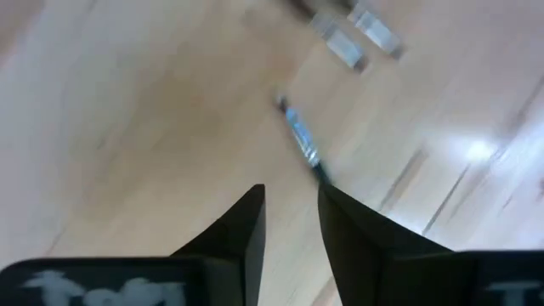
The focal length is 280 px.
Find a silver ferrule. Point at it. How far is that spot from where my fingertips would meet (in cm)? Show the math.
Where the fingertips would meet: pixel (296, 197), depth ≈ 10.9 cm
Silver ferrule: pixel (342, 45), depth ≈ 13.4 cm
Forward = object depth - fingertip depth = 13.4 - 10.9 = 2.5 cm
Right of the fingertips ≈ 2.5 cm
Down from the fingertips ≈ -7.0 cm
Total distance = √(forward² + right² + down²) = √(2.5² + 2.5² + (-7.0)²) = 7.8 cm
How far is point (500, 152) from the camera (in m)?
0.19
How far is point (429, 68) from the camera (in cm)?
15.3
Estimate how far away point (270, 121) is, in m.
0.13
